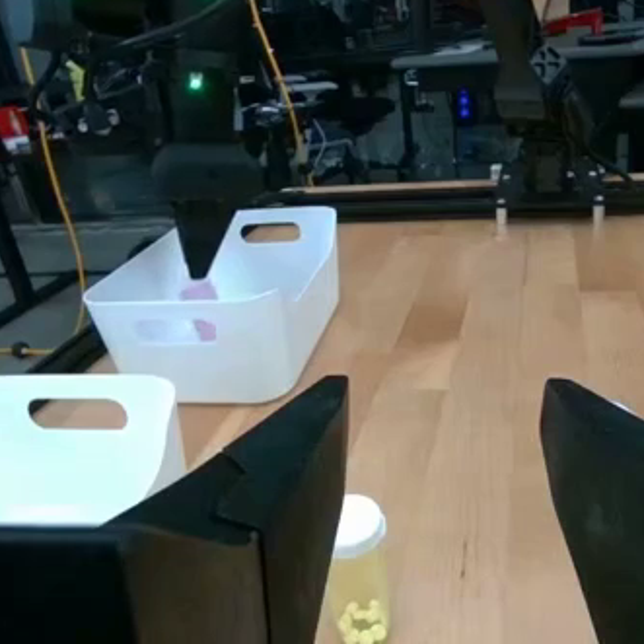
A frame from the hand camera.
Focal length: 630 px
### What's the sideways correction so the jaws line up with the white cap near column 362, row 524? Report lengths in mm. Answer in a sentence.
The off-center distance of the white cap near column 362, row 524 from the gripper centerline is 22 millimeters left.

### Which way, and how far, should the hand shift sideways to be centered on the pale yellow bottle near column 358, row 594? Report lengths in mm. Answer in a sentence.
Compared with the fingertips, the pale yellow bottle near column 358, row 594 sits off to the side by 24 millimeters left.

### Estimate how much forward motion is left before the fingertips draw even with the pale yellow bottle near column 358, row 594. Report lengths in mm. Answer in a sentence.
The remaining forward travel before the fingers are even with the pale yellow bottle near column 358, row 594 is 100 millimeters.

### Is the gripper going to be short of the white cap near column 362, row 524 even after moving 250 millimeters in the direction it points? Write 1 for yes and 0 for no.
0

